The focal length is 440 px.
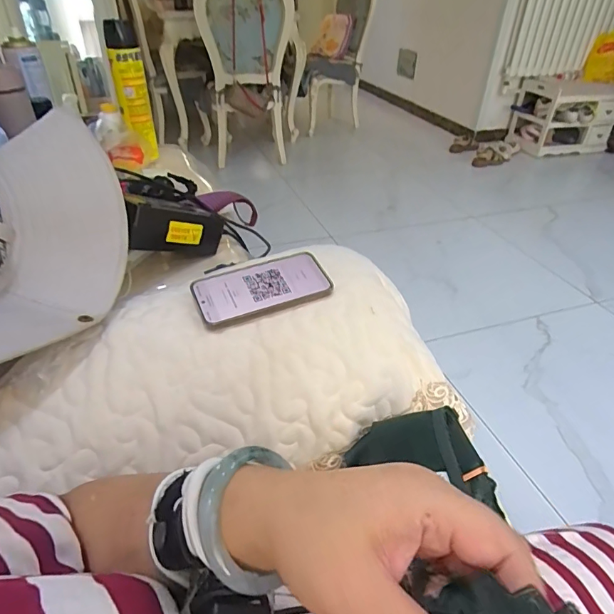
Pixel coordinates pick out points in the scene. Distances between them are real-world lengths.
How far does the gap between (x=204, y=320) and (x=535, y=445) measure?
1069 millimetres

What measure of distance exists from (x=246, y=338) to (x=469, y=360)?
1.12m

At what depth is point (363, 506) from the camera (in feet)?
0.65

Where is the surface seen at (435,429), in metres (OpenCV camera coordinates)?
(0.123, 0.116, 0.424)

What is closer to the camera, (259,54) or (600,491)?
(600,491)

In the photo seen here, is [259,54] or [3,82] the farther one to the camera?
[259,54]

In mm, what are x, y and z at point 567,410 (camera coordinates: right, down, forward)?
(769, 306, 1312)

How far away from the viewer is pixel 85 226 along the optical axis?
471mm

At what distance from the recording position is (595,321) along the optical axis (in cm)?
169.0

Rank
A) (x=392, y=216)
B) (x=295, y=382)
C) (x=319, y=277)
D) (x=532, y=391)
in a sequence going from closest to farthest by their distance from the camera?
(x=295, y=382)
(x=319, y=277)
(x=532, y=391)
(x=392, y=216)

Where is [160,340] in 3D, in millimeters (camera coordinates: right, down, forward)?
(-153, 35, 464)

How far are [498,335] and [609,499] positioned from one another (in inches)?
24.11

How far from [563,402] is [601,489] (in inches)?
11.35

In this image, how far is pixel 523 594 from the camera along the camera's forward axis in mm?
170

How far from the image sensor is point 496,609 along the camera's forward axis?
0.568 ft

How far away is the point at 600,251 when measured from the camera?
214.3 centimetres

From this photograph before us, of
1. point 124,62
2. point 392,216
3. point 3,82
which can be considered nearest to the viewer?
point 3,82

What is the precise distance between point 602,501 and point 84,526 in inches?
47.57

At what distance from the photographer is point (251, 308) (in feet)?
1.59

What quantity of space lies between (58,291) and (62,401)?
12.7cm

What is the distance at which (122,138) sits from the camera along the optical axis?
947 mm

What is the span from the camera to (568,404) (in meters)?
1.33

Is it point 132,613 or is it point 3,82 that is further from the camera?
point 3,82
